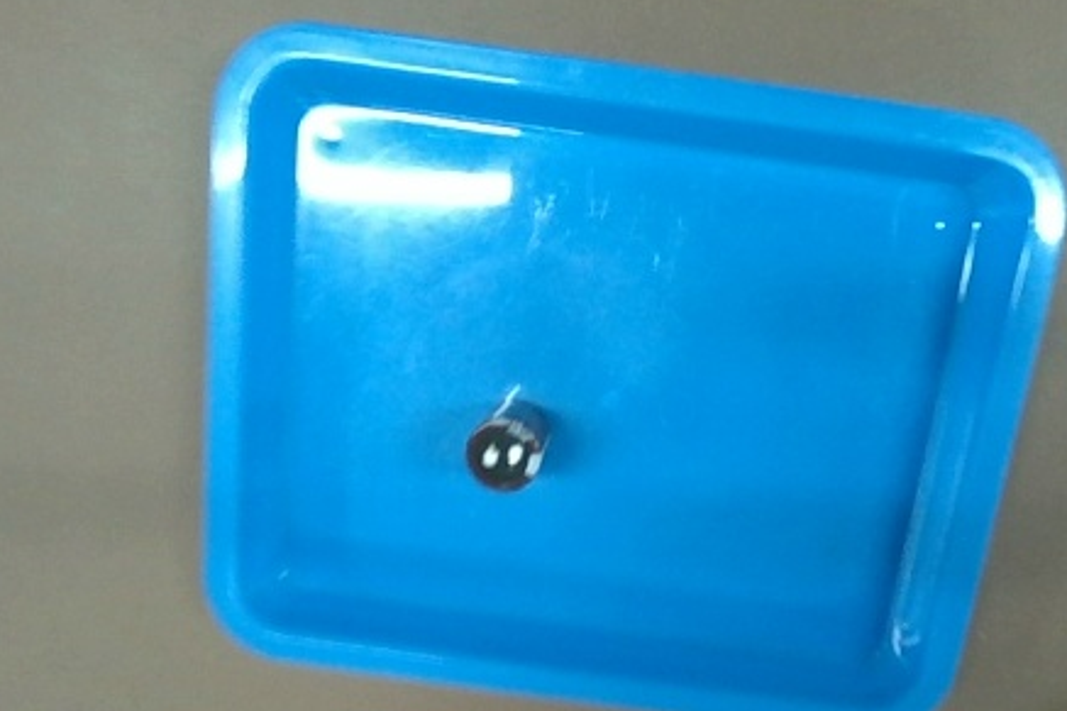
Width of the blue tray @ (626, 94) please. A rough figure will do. 13 inches
